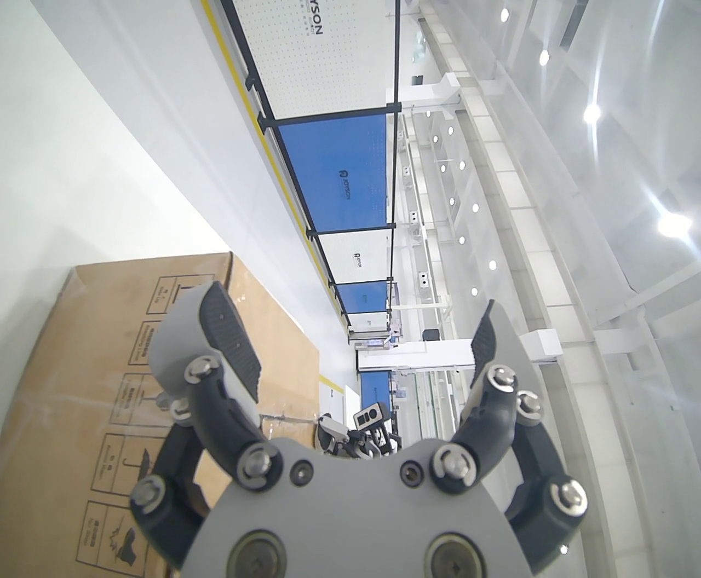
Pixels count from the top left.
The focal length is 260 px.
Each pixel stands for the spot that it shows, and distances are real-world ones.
### distance from the spot at pixel 149,77 to the spot at pixel 466,175? Round it.
About 6.7 meters, straight-line.

### What distance is the spot at pixel 466,175 from the camera at? Round it.
I'd estimate 6.4 meters.

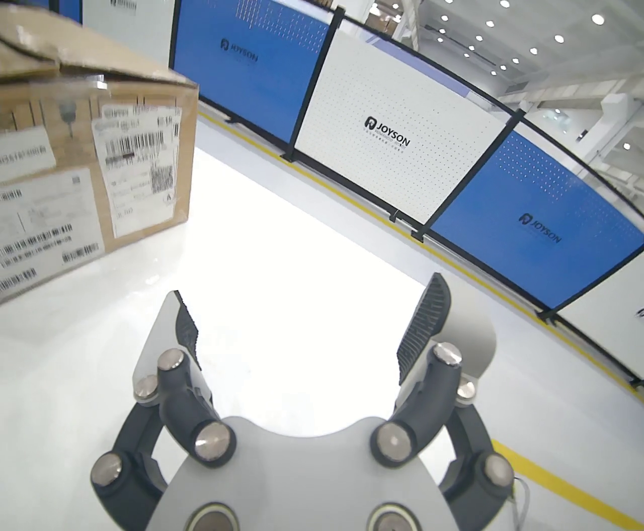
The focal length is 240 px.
### distance from the spot at pixel 225,365 to the spot at pixel 292,194? Round it.
About 1.8 meters, straight-line.

### What distance is the spot at pixel 515,205 from the camera at? Round it.
I'd estimate 1.9 meters.

